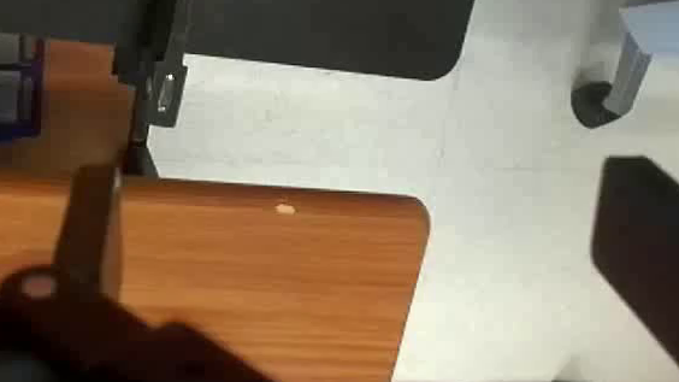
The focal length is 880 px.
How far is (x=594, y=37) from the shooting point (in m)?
1.446

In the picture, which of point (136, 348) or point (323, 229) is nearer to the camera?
point (136, 348)

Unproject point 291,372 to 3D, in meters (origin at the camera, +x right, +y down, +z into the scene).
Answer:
(-0.031, 0.110, 0.555)

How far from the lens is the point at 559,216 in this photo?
155.9 centimetres

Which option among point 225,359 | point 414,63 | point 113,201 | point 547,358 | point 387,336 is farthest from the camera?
point 547,358

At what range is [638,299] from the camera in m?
0.159

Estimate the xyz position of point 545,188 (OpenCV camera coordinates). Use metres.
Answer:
(0.334, -0.008, 1.529)

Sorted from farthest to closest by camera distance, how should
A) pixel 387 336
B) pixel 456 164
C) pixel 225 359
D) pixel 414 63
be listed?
pixel 456 164, pixel 387 336, pixel 414 63, pixel 225 359

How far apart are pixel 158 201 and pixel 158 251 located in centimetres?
3.0

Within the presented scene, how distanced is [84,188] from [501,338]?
5.027 ft

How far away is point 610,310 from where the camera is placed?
1.670 metres

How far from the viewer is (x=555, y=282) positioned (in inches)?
63.32

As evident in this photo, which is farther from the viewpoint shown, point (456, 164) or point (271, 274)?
point (456, 164)

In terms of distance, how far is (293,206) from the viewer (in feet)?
1.665

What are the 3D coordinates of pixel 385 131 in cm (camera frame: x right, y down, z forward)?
(6.9, -9.3, 139.4)

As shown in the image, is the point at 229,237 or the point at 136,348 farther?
the point at 229,237

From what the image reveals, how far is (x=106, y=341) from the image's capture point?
0.319 feet

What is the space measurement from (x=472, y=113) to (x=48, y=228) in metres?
1.040

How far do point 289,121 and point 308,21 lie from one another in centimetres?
86.4

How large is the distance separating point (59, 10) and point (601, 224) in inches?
13.03

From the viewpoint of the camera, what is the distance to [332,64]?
1.594ft

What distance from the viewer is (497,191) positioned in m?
1.501

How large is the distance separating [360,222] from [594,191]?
1.113 meters
